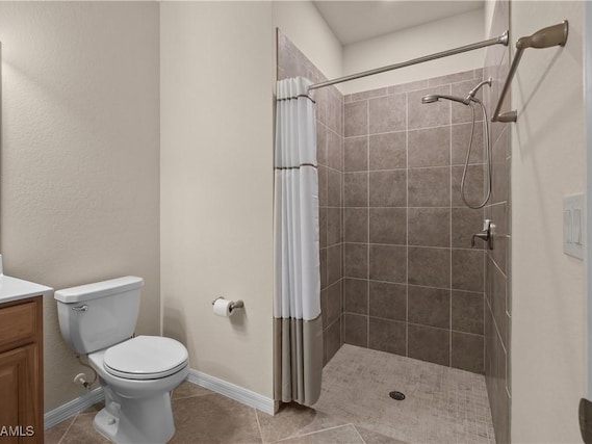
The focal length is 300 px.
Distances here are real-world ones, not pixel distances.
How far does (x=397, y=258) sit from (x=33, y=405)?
240 cm

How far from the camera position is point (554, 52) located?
2.37 feet

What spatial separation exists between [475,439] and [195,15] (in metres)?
3.15

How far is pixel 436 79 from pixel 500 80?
1.12m

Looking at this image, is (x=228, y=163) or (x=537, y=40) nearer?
(x=537, y=40)

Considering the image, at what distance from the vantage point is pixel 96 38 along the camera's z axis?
1.90 metres

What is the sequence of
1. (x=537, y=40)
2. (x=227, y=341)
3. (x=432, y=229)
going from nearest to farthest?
(x=537, y=40)
(x=227, y=341)
(x=432, y=229)

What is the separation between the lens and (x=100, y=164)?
1.94 meters

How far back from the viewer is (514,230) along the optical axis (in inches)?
45.1

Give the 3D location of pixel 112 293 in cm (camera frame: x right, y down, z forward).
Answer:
(-109, 43, 177)

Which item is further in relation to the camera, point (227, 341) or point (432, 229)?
point (432, 229)

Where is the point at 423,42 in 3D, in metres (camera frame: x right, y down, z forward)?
(1.07, -1.51, 2.50)

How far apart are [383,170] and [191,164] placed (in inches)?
61.8

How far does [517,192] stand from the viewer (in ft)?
3.64

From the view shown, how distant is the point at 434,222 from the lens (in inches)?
95.1

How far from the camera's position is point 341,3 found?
2282mm

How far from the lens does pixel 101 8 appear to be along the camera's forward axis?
193 centimetres

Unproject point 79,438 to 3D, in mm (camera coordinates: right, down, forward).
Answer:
(-1158, 1157, 1594)

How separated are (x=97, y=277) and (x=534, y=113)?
233 centimetres

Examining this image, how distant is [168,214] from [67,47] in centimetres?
117

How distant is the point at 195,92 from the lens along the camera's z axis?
2114 millimetres

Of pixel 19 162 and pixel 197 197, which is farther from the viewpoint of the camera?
pixel 197 197

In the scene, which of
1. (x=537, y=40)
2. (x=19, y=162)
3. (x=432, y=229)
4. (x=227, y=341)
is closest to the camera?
(x=537, y=40)
